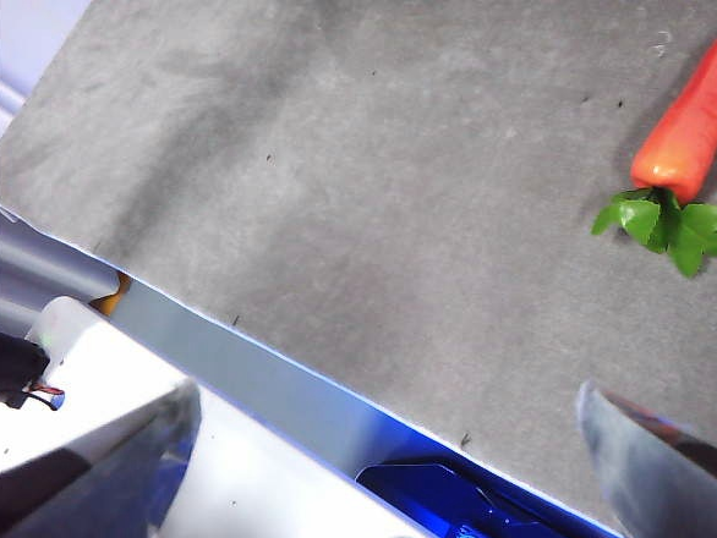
**lateral delta fingertips to the carrot at pixel 673,159
[centimetres]**
16 centimetres to the right, roughly.

**I need the approach-axis distance from the fingertips to the carrot at pixel 673,159. [centimetres]**
Around 20 centimetres to go.

**Find how much the carrot at pixel 673,159 is above or below the end effector axis, per the wrist camera. [centimetres]**
Looks like 3 centimetres up.

